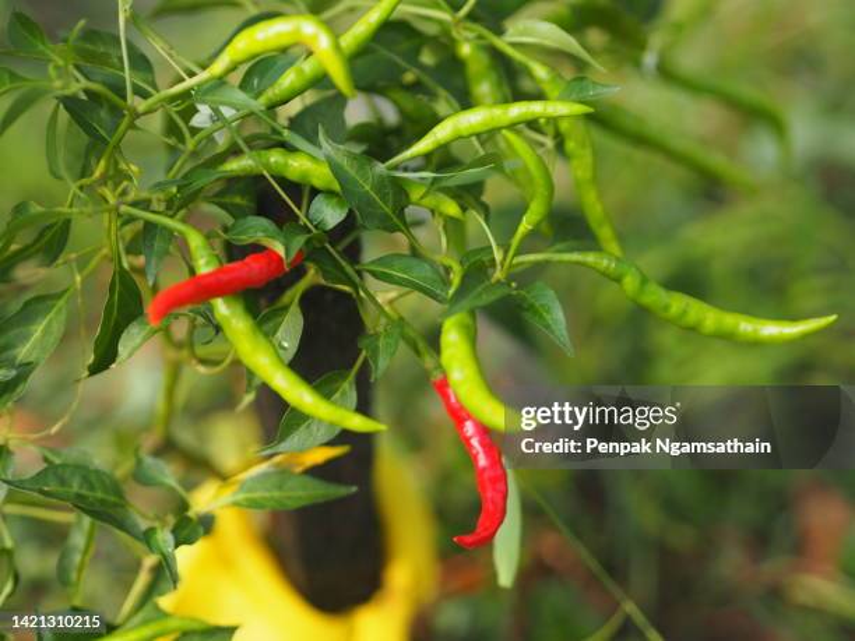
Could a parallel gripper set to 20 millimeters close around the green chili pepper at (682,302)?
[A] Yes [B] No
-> A
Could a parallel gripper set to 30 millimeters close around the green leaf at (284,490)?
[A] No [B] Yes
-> B
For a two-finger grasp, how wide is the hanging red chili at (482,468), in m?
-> 0.008 meters
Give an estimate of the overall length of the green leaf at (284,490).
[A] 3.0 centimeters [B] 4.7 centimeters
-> B
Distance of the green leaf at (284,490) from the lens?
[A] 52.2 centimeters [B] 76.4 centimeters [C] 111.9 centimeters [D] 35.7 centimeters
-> A
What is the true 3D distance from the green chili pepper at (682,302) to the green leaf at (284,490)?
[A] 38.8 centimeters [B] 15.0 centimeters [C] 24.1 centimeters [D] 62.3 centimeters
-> B
